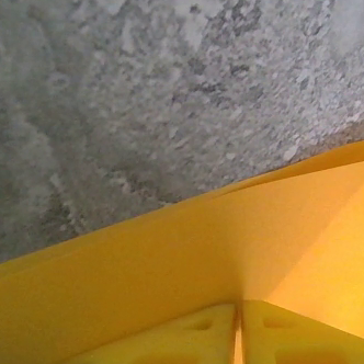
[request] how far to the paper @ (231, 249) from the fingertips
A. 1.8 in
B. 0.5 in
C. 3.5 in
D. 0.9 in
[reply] D.
